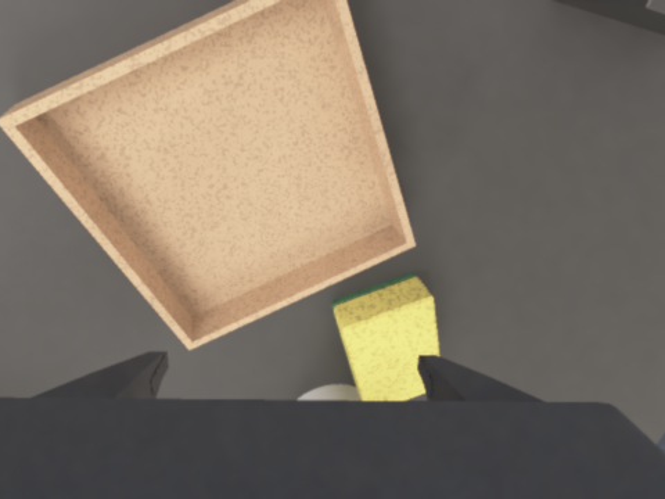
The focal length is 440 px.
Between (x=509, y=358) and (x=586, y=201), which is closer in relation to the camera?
(x=586, y=201)

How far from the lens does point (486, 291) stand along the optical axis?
38.4cm

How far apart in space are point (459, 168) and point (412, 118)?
5.5 cm

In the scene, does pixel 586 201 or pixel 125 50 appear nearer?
pixel 125 50

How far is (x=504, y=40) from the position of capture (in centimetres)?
26.7

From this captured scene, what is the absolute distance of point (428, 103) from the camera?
275 mm

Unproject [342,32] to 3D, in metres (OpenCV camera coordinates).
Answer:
(0.005, -0.106, 0.215)

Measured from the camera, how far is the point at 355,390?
0.40 m

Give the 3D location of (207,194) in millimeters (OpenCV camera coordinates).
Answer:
(-76, -33, 262)

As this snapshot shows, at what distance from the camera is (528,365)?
1.517 ft

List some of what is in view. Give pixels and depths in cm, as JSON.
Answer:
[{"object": "tray", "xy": [226, 161], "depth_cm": 25.5}, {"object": "sponge", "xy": [388, 336], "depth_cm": 32.9}]

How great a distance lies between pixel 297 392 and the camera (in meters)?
0.39

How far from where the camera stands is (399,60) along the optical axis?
255 millimetres

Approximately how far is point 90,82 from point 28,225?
10.5cm

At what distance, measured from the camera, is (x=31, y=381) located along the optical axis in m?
0.30

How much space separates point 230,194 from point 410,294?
149 mm

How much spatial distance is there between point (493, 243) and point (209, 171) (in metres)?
0.23

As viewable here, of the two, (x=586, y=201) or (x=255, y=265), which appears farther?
(x=586, y=201)
